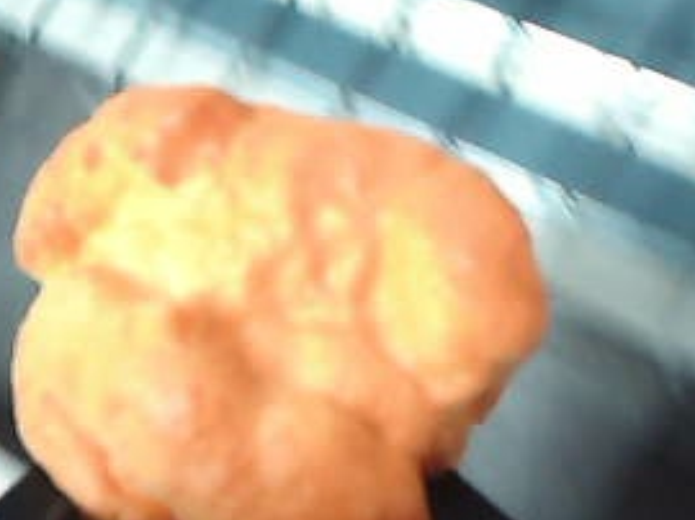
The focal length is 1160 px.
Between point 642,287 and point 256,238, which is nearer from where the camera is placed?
point 256,238

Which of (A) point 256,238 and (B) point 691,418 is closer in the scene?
(A) point 256,238

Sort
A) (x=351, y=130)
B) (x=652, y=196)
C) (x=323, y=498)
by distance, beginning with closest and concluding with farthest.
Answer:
(x=323, y=498) < (x=351, y=130) < (x=652, y=196)

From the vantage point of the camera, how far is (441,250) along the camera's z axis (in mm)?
104

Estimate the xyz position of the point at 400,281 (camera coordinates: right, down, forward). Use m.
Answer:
(0.005, 0.002, 0.102)

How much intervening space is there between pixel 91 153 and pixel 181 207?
0.013 metres

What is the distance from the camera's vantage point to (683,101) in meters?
0.223

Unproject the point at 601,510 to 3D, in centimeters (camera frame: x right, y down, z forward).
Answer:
(5.3, 5.3, 25.8)

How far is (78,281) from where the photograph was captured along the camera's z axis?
0.106m

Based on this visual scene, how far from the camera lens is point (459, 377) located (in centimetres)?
9.9

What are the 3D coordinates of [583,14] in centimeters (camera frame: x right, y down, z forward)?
(5.5, -5.8, 27.9)

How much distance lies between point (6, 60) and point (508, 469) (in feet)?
0.593

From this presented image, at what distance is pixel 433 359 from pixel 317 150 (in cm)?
2.4

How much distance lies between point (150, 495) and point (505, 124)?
18.0 centimetres

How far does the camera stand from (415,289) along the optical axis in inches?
4.01

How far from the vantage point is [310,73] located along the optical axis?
273mm

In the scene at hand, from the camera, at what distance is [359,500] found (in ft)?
0.304

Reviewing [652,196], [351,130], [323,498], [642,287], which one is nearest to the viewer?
[323,498]

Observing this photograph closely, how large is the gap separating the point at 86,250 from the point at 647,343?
7.29 inches

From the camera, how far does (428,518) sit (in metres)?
0.103

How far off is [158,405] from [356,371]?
17mm

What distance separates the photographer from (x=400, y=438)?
97mm
